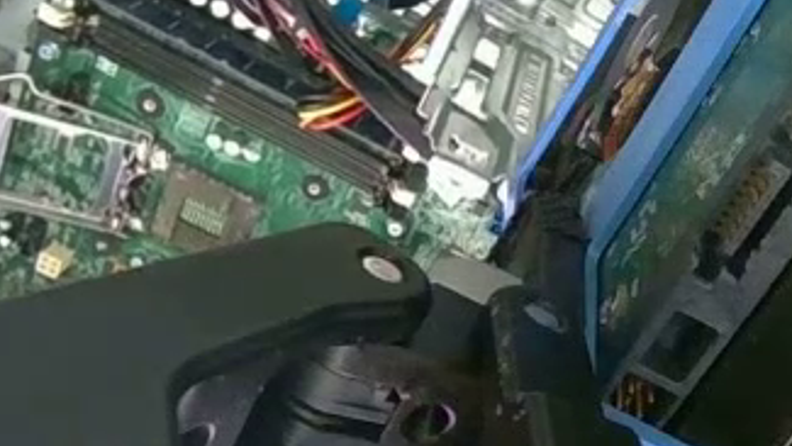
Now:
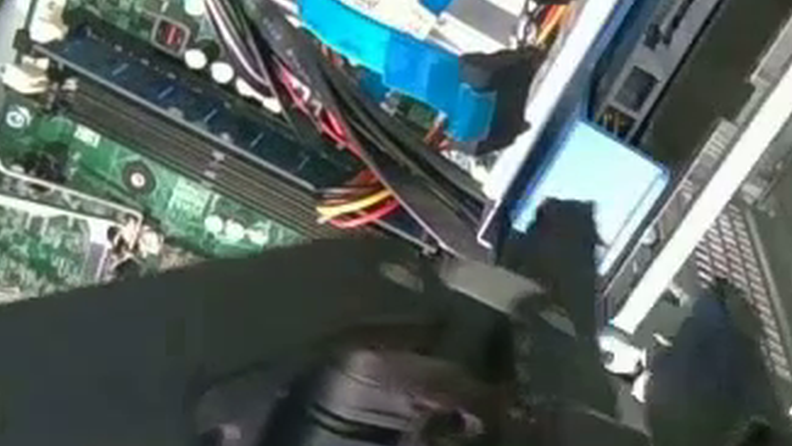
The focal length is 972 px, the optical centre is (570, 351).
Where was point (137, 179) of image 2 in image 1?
[149, 104]
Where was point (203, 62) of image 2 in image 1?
[204, 0]
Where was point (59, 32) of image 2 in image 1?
out of view
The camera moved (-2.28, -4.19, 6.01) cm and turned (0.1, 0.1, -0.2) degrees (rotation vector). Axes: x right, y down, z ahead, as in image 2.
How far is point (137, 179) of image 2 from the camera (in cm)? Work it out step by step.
Match in image 1: (149, 104)
Lens distortion: small
With the camera's turn undone = (149, 104) rotated by (-0.1, -0.1, 0.2) degrees = (148, 104)
Shift in y = 104 − 179 = -75 px
Pixels from centre = 104 − 351 = -247 px
Depth = (focal length × move down − pixels from centre × move ahead) / shift = (972 × (-4.19) − (-247) × 6.01) / (-75) = (-4072.68 − (-1484.47)) / (-75) = -2588.21 / (-75) = 34.5 cm
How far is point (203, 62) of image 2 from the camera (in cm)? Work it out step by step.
Match in image 1: (204, 0)
Lens distortion: small
With the camera's turn undone = (204, 0) rotated by (-0.1, -0.1, 0.2) degrees = (204, 0)
Shift in y = 0 − 62 = -62 px
Pixels from centre = 0 − 351 = -351 px
Depth = (focal length × move down − pixels from centre × move ahead) / shift = (972 × (-4.19) − (-351) × 6.01) / (-62) = (-4072.68 − (-2109.51)) / (-62) = -1963.17 / (-62) = 31.7 cm
